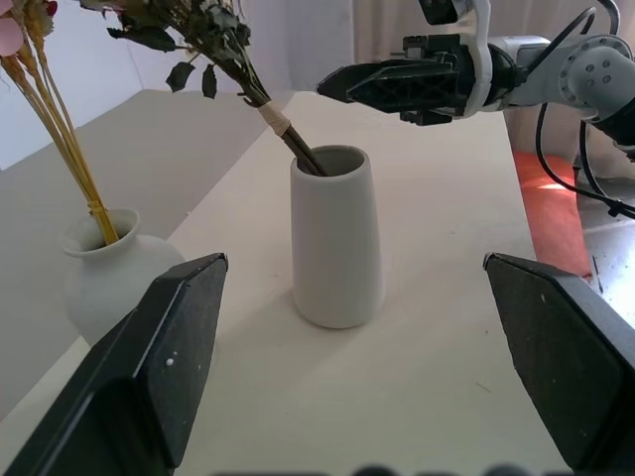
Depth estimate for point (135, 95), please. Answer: Roughly 89.4 centimetres
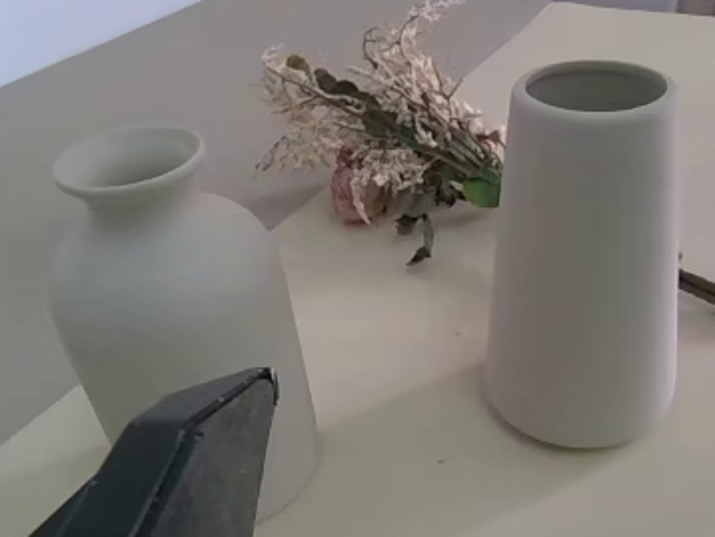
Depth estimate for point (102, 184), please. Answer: Roughly 26.4 centimetres
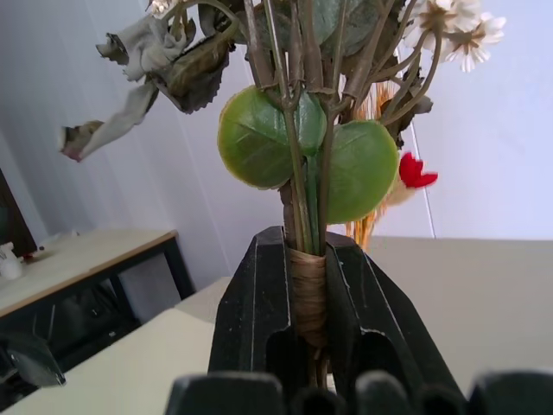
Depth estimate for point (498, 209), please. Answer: Roughly 58.1 centimetres
